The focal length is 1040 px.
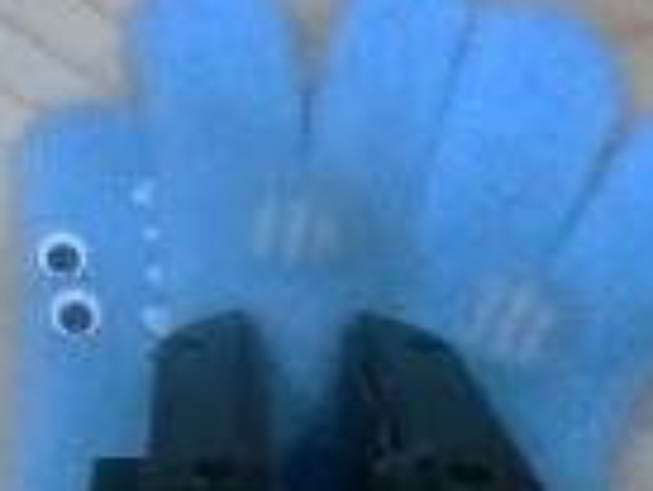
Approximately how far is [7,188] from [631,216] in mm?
71

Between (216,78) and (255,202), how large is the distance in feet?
0.053

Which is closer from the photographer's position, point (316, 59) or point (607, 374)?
point (607, 374)

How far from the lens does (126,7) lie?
139 mm

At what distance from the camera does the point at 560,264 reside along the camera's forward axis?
0.108 metres

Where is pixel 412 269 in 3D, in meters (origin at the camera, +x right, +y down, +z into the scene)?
(0.008, 0.003, 0.109)

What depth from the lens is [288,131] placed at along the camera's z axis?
11.3 centimetres

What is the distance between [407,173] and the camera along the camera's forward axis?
11.4cm

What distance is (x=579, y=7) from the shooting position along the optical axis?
0.487 ft

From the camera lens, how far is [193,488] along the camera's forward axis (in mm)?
73

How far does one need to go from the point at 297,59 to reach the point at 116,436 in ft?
0.163

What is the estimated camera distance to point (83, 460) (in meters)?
0.092

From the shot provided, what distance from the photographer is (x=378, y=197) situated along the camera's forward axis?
0.366 feet

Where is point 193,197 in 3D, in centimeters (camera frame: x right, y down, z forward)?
(-1.4, -0.5, 10.7)

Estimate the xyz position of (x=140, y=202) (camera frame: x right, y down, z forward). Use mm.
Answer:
(-19, -4, 106)

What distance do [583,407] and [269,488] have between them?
0.038 metres

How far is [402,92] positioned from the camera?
0.119 meters

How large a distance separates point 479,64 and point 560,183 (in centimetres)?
1.7
